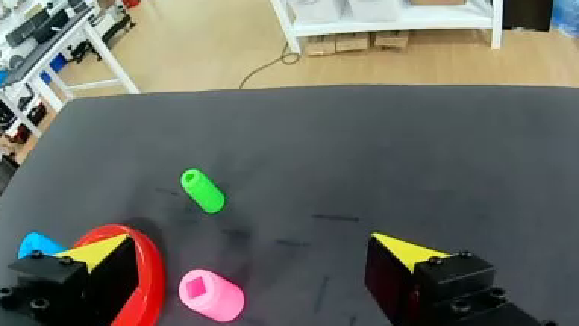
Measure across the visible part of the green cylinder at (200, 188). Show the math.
Actual size ≈ 5.5 cm
Endpoints: (184, 172), (220, 208)
Size in pixels = √((220 - 184)² + (208 - 172)²) = 51 px
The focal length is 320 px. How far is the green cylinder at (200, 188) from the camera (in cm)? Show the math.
Distance from the camera = focal length × actual size / size in pixels = 320 × 5.5 / 51 = 34.5 cm
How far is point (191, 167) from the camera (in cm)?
41.1
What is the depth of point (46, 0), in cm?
363.5
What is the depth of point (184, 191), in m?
0.389
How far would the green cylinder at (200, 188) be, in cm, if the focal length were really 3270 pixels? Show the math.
Distance from the camera = focal length × actual size / size in pixels = 3270 × 5.5 / 51 = 352.6 cm
